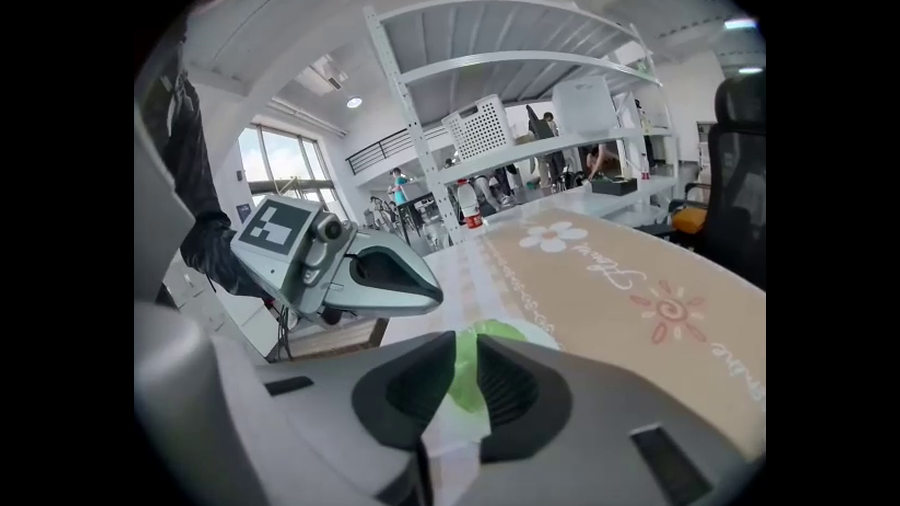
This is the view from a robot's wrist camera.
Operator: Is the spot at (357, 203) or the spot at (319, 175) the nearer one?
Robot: spot at (319, 175)
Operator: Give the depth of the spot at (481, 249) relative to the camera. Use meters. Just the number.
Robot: 0.49
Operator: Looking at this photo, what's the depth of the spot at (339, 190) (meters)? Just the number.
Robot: 4.91
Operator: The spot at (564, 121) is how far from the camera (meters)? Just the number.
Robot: 0.54
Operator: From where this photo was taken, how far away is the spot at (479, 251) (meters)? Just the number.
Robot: 0.49
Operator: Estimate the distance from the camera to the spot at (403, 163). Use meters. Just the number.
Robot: 5.60
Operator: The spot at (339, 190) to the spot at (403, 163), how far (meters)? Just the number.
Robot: 2.47
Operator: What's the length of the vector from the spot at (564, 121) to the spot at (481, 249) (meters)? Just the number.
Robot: 0.74
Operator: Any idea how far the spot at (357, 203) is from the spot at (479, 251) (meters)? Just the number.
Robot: 6.26
